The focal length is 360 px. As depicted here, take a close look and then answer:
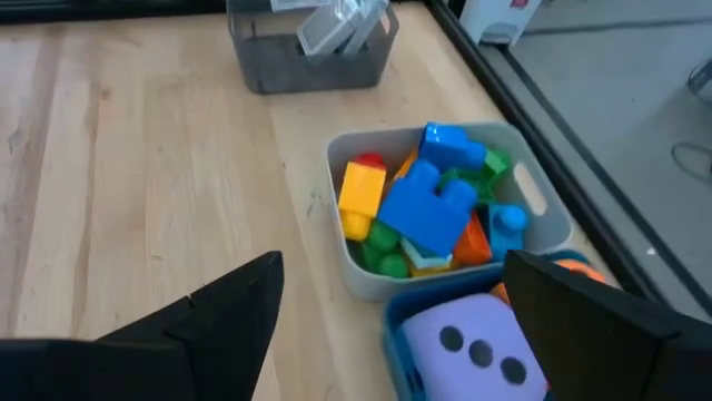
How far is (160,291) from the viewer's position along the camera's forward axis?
0.31 m

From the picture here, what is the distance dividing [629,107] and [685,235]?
2.587 ft

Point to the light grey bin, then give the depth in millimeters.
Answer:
[446,251], 272 millimeters

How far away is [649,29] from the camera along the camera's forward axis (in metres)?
2.40

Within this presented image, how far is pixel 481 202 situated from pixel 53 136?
0.45 meters

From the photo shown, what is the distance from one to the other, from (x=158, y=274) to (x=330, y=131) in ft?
0.78

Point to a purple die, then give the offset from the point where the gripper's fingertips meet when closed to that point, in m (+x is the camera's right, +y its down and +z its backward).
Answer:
[473,345], offset (0.065, 0.075, -0.126)

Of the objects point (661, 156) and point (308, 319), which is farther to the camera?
point (661, 156)

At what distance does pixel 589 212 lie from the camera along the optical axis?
38.9cm

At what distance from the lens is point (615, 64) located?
7.024ft

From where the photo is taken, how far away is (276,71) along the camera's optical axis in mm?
431

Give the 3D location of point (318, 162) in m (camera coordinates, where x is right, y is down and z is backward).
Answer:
(-0.044, -0.046, -0.405)

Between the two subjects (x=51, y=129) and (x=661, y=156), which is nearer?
(x=51, y=129)

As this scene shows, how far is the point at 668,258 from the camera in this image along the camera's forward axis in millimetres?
1421

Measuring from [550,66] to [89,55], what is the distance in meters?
2.24

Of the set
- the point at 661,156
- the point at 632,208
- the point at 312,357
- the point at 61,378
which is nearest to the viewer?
the point at 61,378

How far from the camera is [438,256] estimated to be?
27.9cm

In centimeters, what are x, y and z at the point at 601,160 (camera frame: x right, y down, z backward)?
(114.6, -19.7, -168.1)

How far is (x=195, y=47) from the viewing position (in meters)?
0.49
